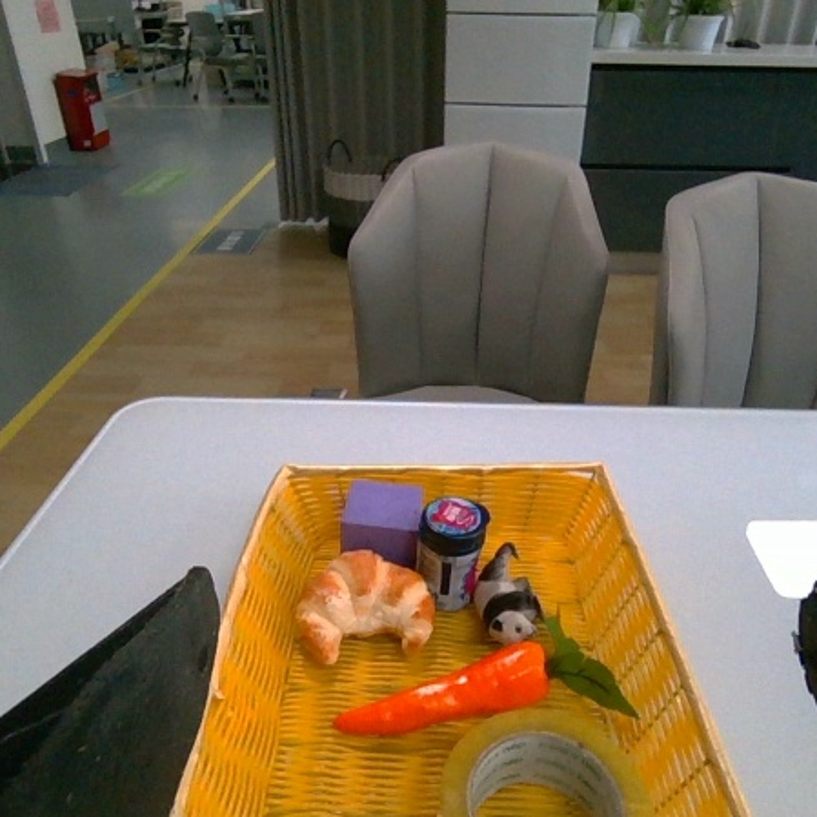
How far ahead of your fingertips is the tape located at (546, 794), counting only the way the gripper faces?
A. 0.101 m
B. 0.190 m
B

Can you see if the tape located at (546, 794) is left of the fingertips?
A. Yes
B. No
B

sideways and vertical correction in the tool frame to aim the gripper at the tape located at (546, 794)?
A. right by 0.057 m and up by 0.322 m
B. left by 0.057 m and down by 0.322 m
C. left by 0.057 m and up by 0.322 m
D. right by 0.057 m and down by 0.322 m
D

